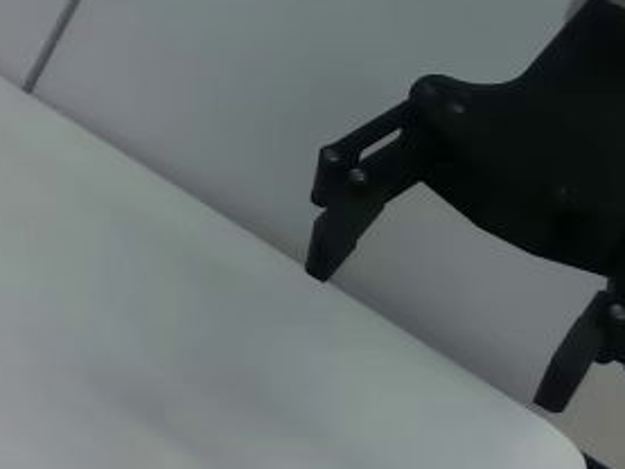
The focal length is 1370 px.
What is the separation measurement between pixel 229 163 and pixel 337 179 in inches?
14.48

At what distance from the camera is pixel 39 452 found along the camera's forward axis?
0.490 meters

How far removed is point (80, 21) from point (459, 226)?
0.257 meters

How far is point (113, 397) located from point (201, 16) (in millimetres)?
316

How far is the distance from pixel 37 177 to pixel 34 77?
0.130 meters

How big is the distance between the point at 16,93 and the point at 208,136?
120 millimetres

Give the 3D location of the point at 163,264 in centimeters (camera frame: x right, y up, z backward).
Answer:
(-7.7, -1.6, -71.0)

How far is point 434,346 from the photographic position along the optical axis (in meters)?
0.837

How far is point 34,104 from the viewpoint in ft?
2.679

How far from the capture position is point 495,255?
0.816m

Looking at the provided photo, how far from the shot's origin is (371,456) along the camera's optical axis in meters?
0.646

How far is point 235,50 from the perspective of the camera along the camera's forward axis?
2.640ft

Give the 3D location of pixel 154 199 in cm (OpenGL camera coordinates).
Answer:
(-9.1, 2.0, -78.7)

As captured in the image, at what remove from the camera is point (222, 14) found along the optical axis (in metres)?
0.800

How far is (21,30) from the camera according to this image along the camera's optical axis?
825 millimetres

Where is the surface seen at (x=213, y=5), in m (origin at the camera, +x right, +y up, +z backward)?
(-0.058, 0.134, -0.800)

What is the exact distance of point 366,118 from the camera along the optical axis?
0.803m

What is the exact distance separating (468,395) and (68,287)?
267 mm
